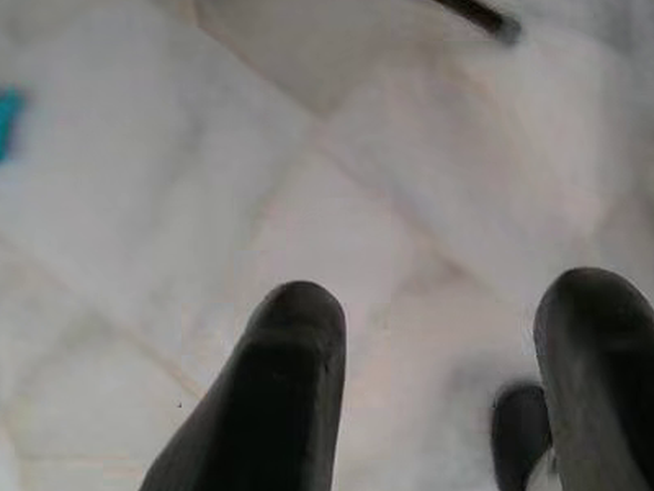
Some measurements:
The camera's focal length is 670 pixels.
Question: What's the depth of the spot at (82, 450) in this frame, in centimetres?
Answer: 66.4 centimetres.

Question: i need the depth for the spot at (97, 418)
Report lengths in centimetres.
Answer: 66.4 centimetres.

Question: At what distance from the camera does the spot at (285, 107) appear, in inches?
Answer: 26.1 inches.

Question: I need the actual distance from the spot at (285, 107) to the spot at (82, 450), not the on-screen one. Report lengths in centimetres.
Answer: 38.8 centimetres.

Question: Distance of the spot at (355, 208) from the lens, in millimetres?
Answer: 644 millimetres.

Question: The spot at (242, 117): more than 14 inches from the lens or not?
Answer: Yes.

